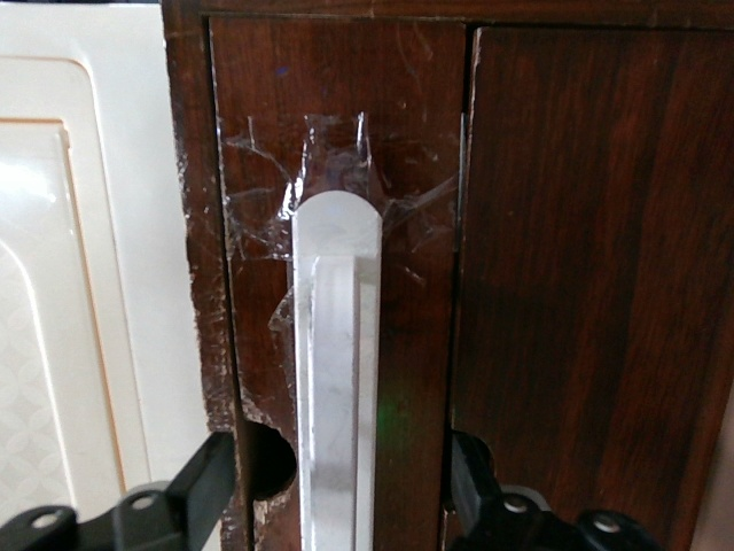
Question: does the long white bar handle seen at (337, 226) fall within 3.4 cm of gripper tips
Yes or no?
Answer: No.

